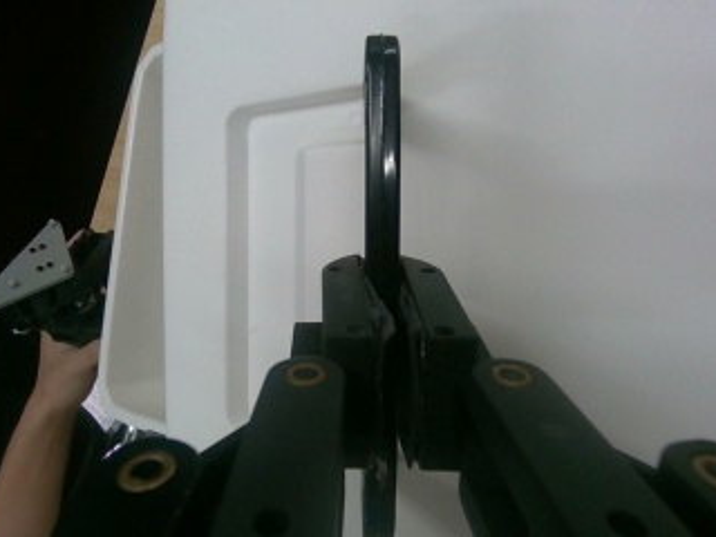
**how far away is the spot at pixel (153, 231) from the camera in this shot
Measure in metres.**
0.321 metres, roughly.

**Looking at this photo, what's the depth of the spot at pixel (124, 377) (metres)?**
Approximately 0.310 metres.

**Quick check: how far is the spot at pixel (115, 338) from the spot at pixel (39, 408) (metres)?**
Straight line: 0.203 metres.

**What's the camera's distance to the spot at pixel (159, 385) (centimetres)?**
32.3 centimetres, roughly.

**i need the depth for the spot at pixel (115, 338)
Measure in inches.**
Depth: 12.1 inches.

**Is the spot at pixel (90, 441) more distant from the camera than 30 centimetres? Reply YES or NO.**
YES

